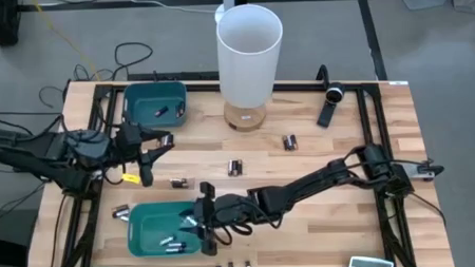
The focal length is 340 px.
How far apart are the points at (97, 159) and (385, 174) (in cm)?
58.8
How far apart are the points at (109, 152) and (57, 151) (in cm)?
10.1
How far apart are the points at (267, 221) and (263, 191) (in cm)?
6.9
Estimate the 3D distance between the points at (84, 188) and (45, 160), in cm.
23.5
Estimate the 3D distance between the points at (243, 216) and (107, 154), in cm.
32.7
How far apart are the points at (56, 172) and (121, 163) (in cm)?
25.7
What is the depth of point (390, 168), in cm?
68.9
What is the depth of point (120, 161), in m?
0.745
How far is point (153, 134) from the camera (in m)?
0.796
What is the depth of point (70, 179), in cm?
88.8
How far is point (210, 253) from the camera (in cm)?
79.5
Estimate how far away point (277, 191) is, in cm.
77.7
